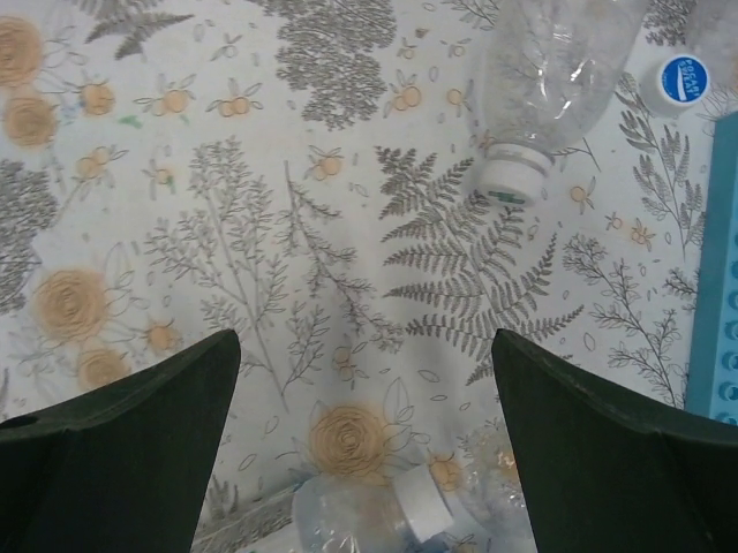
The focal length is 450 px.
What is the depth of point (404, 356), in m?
0.251
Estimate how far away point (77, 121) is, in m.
0.251
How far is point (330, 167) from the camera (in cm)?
25.2
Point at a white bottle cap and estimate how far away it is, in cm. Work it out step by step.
Position in the image: (675, 85)
Edges: (661, 63), (690, 108)
Size in pixels = √((690 − 661)² + (108 − 63)²) = 54 px
Real size ≈ 2.9 cm
Depth = focal length × real size ÷ size in pixels = 450 × 2.9 ÷ 54 = 24.2 cm
